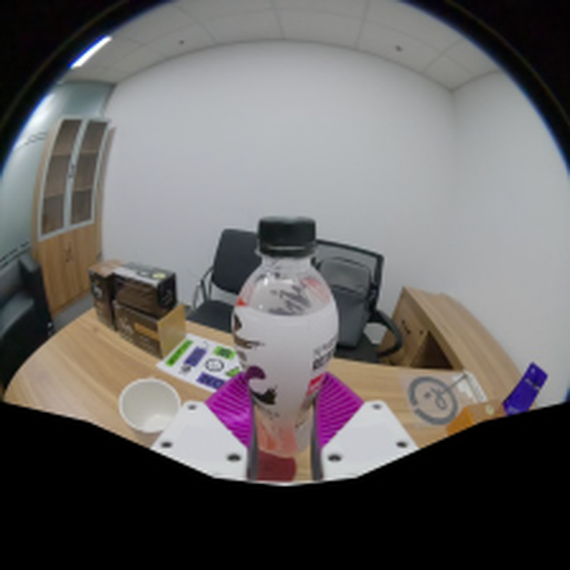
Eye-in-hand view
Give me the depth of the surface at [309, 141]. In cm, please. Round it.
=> 129
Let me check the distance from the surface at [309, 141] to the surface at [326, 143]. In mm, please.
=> 123
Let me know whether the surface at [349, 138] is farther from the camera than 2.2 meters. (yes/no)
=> no
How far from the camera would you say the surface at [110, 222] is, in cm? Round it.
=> 167
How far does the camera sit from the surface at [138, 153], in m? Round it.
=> 1.42
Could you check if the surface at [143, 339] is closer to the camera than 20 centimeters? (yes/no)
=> no
